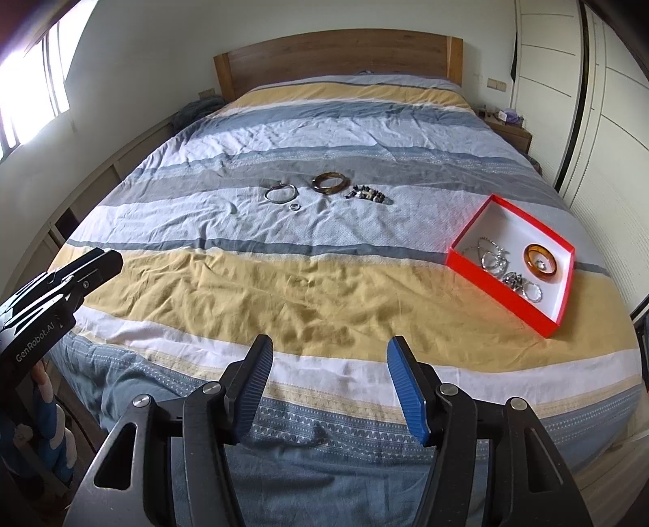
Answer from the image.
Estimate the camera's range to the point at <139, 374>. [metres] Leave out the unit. 0.246
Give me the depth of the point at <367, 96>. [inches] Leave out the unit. 43.7
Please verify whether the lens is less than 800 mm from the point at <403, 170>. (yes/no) Yes.
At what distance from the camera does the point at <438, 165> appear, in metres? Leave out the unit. 0.542
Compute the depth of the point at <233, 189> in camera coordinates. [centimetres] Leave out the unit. 54.4
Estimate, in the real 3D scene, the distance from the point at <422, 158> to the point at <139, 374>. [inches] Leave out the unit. 29.2
